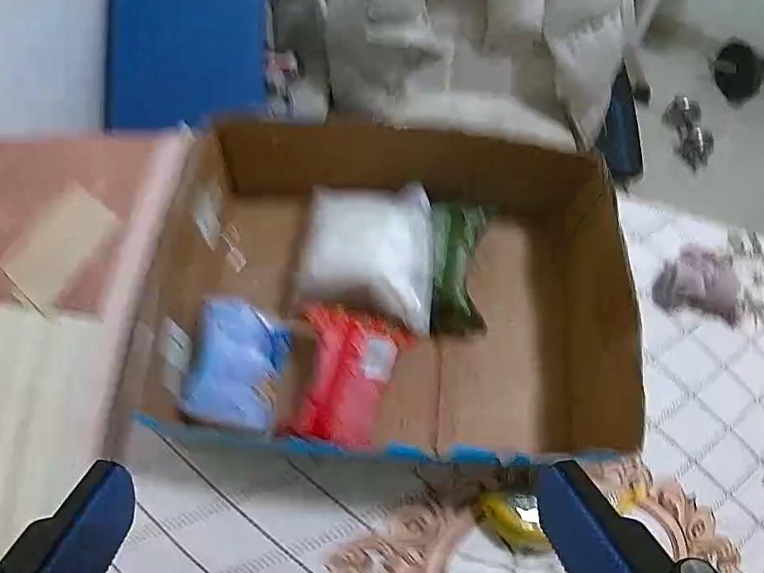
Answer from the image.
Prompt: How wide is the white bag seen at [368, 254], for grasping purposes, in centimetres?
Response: 10 centimetres

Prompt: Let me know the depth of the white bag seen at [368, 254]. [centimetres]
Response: 38 centimetres

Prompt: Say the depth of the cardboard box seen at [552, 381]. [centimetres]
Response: 40 centimetres

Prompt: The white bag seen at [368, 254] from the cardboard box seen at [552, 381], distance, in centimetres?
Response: 19 centimetres

